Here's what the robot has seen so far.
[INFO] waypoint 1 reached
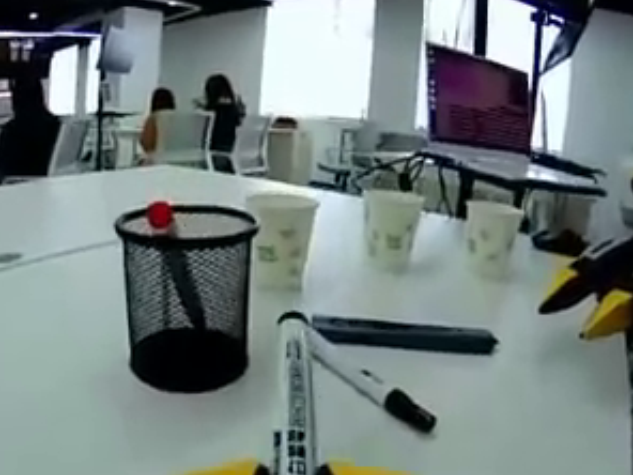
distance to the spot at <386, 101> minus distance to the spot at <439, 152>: 3.91 meters
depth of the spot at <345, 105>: 5.07 meters
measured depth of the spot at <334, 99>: 5.13 meters
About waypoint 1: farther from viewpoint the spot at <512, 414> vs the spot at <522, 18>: The spot at <522, 18>
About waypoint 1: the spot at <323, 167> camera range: 4.61 meters
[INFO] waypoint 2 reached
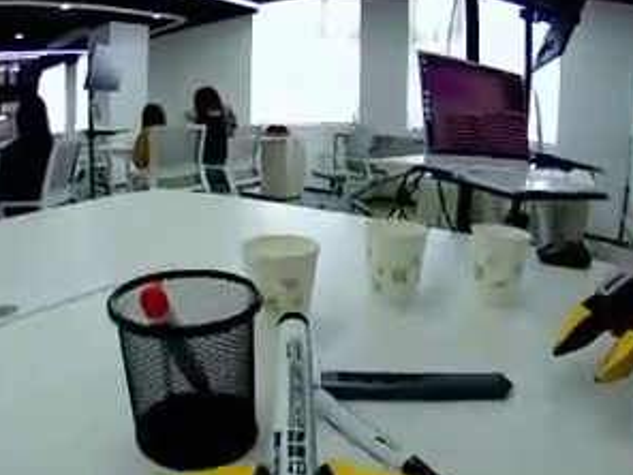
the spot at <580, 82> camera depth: 3.69 meters
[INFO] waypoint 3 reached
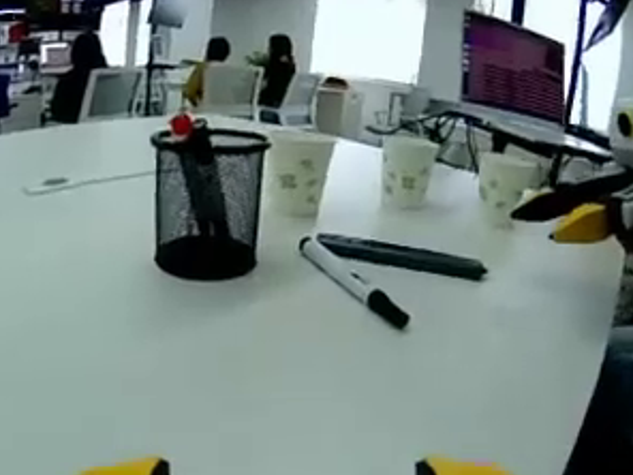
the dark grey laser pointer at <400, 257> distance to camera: 0.39 meters
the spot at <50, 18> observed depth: 2.70 meters
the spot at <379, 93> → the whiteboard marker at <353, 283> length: 4.82 meters
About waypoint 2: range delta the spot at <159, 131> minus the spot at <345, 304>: 2.56 meters
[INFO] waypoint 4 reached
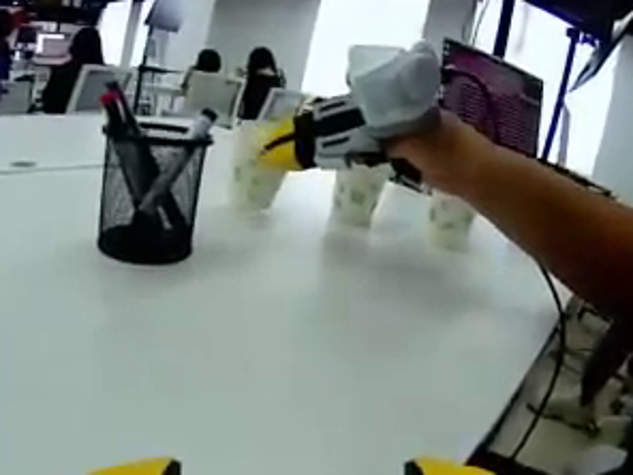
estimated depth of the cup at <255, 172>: 0.47 meters
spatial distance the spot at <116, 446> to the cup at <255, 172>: 0.35 meters
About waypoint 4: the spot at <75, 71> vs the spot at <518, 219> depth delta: 1.96 meters
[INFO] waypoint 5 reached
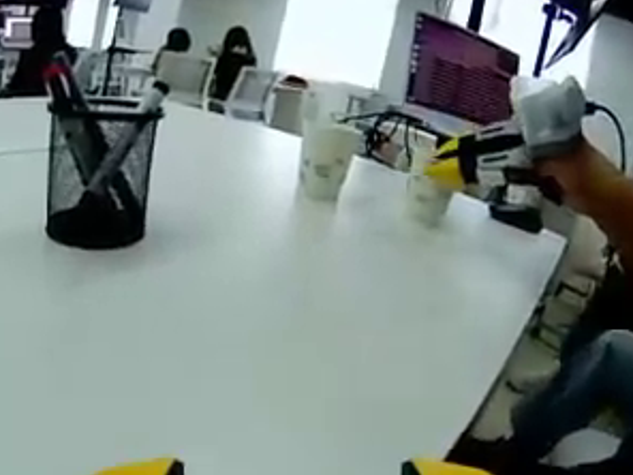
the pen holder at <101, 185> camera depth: 0.29 meters
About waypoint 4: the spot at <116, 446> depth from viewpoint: 0.16 meters
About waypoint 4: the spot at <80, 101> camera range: 2.36 meters
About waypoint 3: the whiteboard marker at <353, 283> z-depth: 0.32 meters
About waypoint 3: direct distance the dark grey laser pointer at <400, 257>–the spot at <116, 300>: 0.23 meters
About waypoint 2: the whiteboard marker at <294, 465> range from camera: 0.11 meters
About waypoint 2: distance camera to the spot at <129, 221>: 0.86 meters
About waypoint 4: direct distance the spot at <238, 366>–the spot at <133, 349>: 0.06 meters
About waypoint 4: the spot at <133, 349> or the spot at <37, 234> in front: The spot at <133, 349>
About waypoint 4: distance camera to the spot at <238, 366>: 0.24 meters
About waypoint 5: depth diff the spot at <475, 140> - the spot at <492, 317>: 0.14 meters
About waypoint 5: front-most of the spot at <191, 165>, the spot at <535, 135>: The spot at <535, 135>
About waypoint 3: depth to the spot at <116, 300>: 0.28 meters
